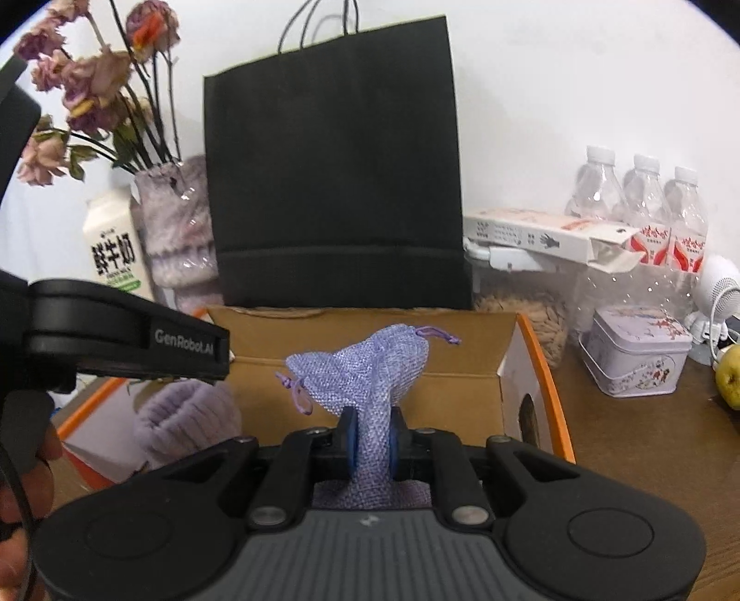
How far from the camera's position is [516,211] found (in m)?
0.32

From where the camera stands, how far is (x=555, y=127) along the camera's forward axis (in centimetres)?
29.0

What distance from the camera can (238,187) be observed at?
0.30 metres

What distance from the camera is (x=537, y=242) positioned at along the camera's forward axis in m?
0.24

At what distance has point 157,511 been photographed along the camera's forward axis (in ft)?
0.16

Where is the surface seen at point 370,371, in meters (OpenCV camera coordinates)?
(0.000, 0.018, 0.159)

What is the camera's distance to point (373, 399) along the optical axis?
0.438ft

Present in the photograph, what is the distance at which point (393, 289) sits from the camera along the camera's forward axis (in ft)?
1.00

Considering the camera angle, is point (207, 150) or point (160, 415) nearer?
point (160, 415)

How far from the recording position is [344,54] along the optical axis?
0.22 meters

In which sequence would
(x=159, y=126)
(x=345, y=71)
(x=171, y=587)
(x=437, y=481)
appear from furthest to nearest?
1. (x=159, y=126)
2. (x=345, y=71)
3. (x=437, y=481)
4. (x=171, y=587)

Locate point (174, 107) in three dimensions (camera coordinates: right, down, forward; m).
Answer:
(-0.297, -0.341, 0.370)

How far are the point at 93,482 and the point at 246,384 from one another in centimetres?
20.7

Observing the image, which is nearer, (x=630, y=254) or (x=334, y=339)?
(x=630, y=254)

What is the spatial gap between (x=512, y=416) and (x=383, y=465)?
179 mm

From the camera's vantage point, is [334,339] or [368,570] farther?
[334,339]

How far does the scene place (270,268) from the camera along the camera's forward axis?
0.33 meters

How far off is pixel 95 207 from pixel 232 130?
0.22 metres

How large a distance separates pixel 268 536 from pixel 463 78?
1.354 feet

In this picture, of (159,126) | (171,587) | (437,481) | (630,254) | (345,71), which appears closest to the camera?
(171,587)

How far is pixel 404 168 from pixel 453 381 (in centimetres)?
19.6

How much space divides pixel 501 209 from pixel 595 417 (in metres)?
0.23

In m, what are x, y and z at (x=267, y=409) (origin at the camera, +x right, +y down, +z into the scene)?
(-0.097, 0.071, 0.306)
